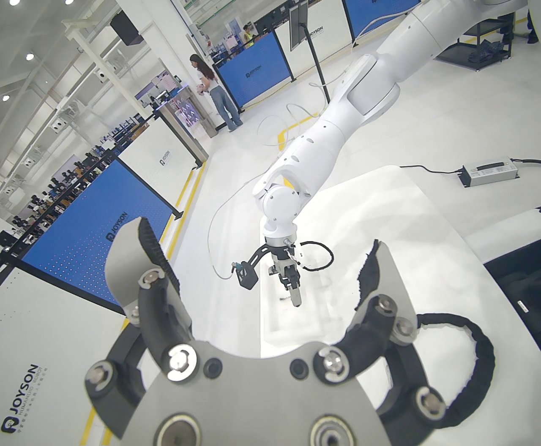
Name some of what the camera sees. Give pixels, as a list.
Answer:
- grey power box (490, 171)

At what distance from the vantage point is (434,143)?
1505 mm

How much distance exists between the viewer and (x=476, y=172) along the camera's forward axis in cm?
111.5

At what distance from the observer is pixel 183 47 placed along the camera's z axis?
3760 mm

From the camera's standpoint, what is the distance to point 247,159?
3045 mm

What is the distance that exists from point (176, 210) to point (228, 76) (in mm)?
3515

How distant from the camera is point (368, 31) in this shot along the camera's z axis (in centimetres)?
377.2

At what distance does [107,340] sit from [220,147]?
357.3cm

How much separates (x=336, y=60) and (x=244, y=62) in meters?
1.911

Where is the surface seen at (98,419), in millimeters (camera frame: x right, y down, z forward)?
(-1248, 1501, 1397)

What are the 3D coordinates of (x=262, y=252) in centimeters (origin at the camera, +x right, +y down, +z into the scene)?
(0.9, 5.8, 45.5)

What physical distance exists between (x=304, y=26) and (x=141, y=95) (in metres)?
4.506

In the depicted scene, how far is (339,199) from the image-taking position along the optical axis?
2.608ft

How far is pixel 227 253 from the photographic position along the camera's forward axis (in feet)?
6.270

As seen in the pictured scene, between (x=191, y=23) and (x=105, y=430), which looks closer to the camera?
(x=105, y=430)

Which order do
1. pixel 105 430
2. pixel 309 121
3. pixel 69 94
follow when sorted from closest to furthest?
1. pixel 105 430
2. pixel 309 121
3. pixel 69 94

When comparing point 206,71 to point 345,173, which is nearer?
point 345,173

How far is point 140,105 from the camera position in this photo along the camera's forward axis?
4.598 meters
